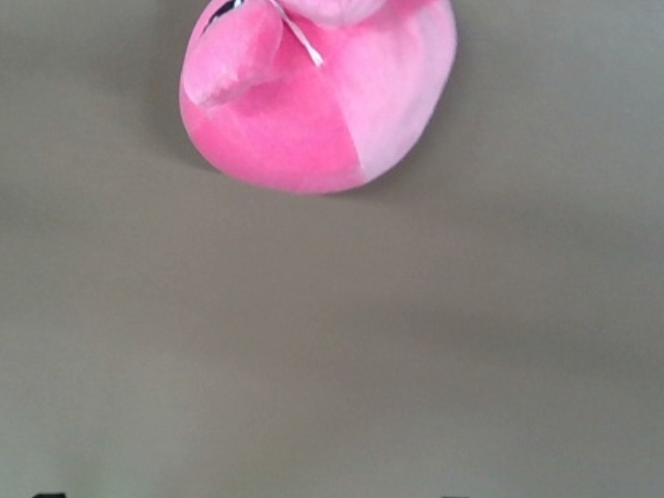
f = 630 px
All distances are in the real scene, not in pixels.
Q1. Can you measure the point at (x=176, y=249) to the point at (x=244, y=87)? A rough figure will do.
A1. 0.26m

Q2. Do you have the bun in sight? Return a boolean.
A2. false

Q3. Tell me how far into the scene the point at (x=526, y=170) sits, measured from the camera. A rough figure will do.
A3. 0.52m

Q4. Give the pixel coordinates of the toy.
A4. (x=316, y=70)

